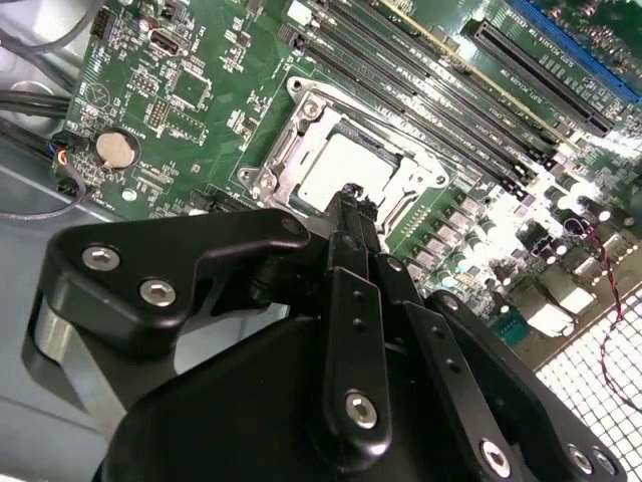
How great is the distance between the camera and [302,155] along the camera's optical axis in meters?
0.210

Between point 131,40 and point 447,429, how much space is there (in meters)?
0.211

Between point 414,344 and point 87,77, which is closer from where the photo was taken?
point 414,344

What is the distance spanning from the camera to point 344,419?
6.1cm

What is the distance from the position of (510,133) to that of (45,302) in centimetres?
21.4

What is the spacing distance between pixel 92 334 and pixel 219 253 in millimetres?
30

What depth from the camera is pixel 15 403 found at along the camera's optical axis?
0.437 ft

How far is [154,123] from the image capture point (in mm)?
210

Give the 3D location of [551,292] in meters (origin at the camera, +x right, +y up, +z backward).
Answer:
(0.141, -0.033, -0.239)

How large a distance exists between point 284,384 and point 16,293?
153 mm

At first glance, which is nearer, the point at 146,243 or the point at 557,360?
the point at 146,243

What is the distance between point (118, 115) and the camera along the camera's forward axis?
0.684 feet

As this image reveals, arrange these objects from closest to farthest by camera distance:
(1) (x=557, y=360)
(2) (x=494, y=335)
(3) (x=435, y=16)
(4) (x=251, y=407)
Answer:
(4) (x=251, y=407) → (2) (x=494, y=335) → (3) (x=435, y=16) → (1) (x=557, y=360)

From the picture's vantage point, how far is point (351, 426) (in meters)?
0.060

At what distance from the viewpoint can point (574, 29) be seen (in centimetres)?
16.7

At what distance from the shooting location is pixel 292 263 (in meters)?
0.108

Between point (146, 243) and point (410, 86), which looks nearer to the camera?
point (146, 243)

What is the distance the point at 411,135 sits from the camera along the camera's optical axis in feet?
0.689

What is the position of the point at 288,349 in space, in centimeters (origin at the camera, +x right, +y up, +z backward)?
(-0.6, -2.2, -7.8)

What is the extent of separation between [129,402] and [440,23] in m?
0.198

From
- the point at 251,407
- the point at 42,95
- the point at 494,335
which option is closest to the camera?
the point at 251,407

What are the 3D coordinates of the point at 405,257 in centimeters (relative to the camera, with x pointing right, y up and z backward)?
(5.4, -1.2, -24.8)

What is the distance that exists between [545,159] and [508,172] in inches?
0.80
